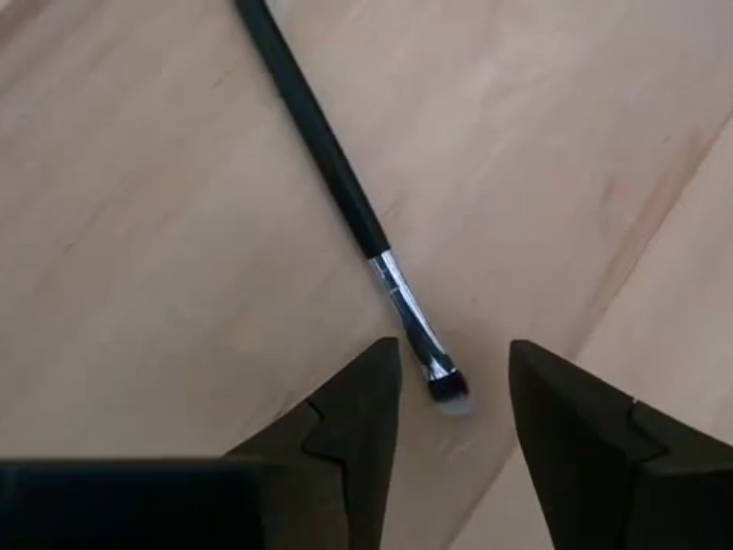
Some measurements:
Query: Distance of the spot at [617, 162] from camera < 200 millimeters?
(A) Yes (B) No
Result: (A) Yes
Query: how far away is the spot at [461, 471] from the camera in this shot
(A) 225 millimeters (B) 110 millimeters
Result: (B) 110 millimeters
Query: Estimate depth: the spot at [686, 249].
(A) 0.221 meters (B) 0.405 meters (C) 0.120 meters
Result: (C) 0.120 meters
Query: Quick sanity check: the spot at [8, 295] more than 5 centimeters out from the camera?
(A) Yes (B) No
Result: (A) Yes
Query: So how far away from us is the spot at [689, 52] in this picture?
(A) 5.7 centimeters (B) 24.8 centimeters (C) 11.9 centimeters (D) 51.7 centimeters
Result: (C) 11.9 centimeters
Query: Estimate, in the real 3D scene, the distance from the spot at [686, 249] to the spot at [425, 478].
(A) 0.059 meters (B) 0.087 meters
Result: (B) 0.087 meters
